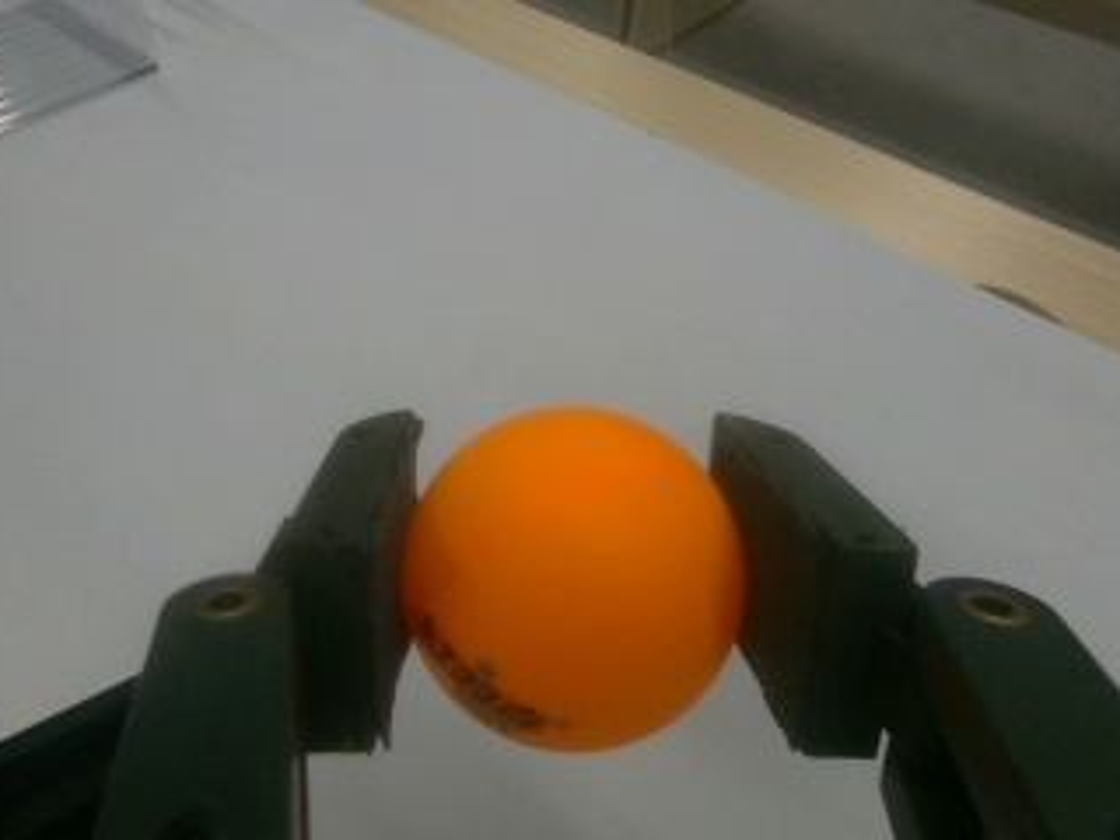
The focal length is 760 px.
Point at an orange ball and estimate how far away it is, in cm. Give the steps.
Location: (572, 565)
Endpoints: (497, 425), (650, 732)
Size in pixels = √((650 - 497)² + (732 - 425)²) = 343 px
Physical size ≈ 3.5 cm
Depth = focal length · physical size / size in pixels = 760 · 3.5 / 343 = 7.8 cm
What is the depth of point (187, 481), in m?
0.204
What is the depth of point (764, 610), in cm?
8.0
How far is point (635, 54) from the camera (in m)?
0.405
